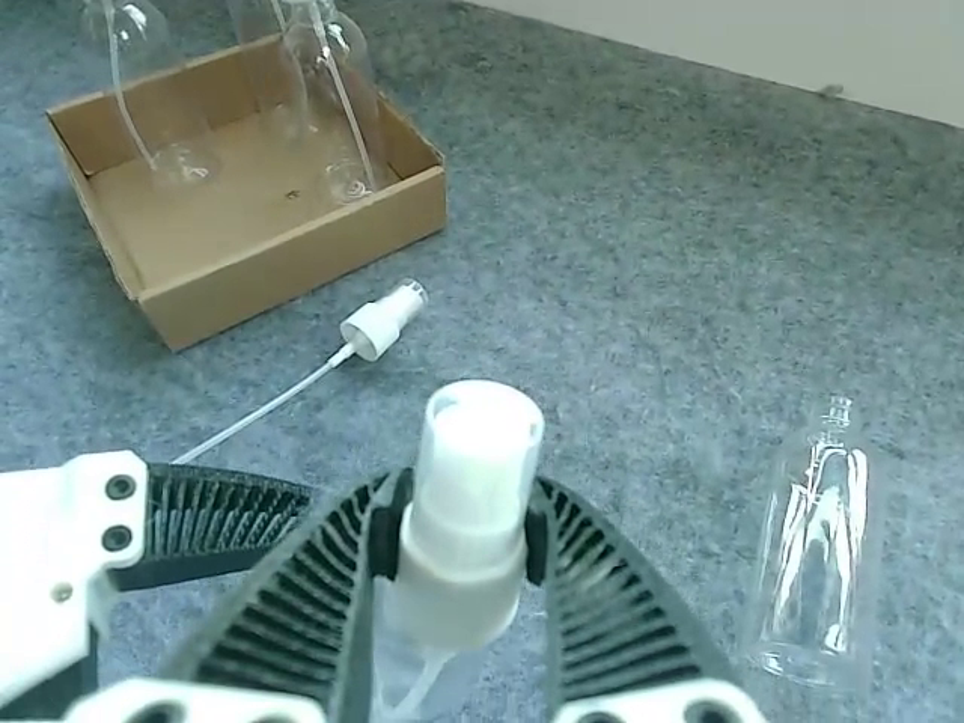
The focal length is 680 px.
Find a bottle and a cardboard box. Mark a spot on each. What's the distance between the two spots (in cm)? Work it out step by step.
Bottle: at (169, 128), depth: about 36.8 cm
Cardboard box: at (292, 241), depth: about 30.4 cm
Gap in the image plane: about 11.2 cm
Depth gap = 36.8 - 30.4 = 6.4 cm
Straight-line distance = sqrt(gap in the image plane^2 + depth gap^2) = sqrt(11.2^2 + 6.4^2) = 12.9 cm
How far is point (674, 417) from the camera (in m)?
0.305
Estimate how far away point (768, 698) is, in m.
0.245
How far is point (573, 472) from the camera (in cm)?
29.0
